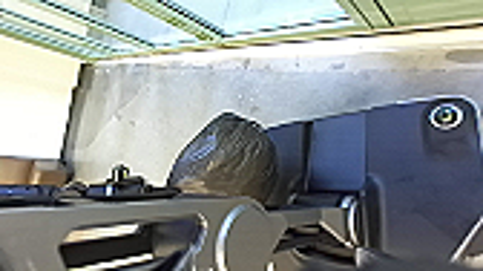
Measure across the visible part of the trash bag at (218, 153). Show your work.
True size ≈ 23.3 cm
Edge pixels: (184, 149), (275, 162)
Size in pixels = √((275 - 184)² + (162 - 149)²) = 92 px
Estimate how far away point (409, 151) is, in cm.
58.8
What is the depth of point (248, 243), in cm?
33.5
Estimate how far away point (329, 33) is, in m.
1.073
